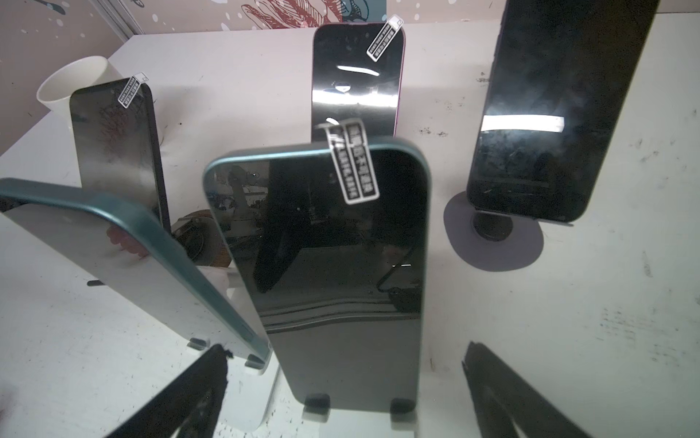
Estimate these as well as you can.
From the point of view of a person staring straight into this camera, is the teal phone located at (103, 230) toward their left or right? Answer in JSON. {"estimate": "right"}
To crop the teal phone located at (103, 230) out of this picture while leaving the dark phone located at (356, 85) in, which edge, left or right, should the crop come from? Answer in JSON. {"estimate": "left"}
To stretch a string straight from the camera to one object, which needs the shorter string, the teal phone located at (103, 230) or the dark phone located at (356, 85)? Answer in JSON. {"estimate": "the teal phone"}
Looking from the bottom of the picture upward, is the teal phone located at (103, 230) seen earlier than the dark phone located at (356, 85)? Answer in JSON. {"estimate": "yes"}
